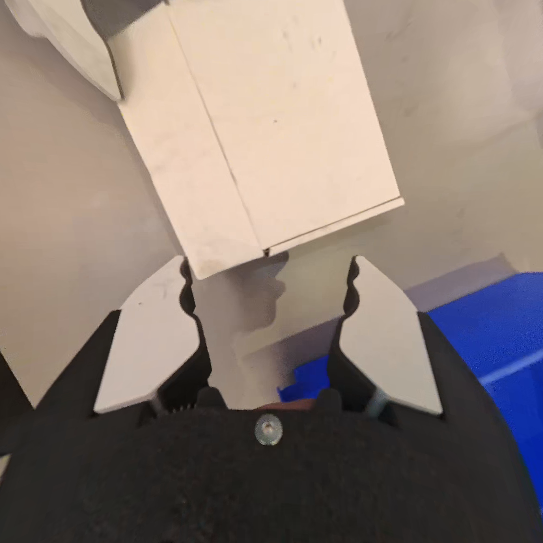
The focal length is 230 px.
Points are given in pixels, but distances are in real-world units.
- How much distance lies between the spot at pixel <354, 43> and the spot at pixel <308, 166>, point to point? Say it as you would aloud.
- eighty millimetres
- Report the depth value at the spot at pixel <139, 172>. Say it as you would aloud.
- one hundred eighty-two millimetres
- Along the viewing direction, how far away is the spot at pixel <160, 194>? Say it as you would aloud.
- one hundred forty-seven millimetres
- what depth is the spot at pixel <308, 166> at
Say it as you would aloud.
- one hundred forty-six millimetres
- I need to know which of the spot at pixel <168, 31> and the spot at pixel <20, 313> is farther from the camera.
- the spot at pixel <20, 313>
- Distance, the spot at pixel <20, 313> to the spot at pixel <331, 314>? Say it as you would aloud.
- two hundred fifty-six millimetres
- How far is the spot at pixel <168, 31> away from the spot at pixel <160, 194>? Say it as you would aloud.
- ninety millimetres
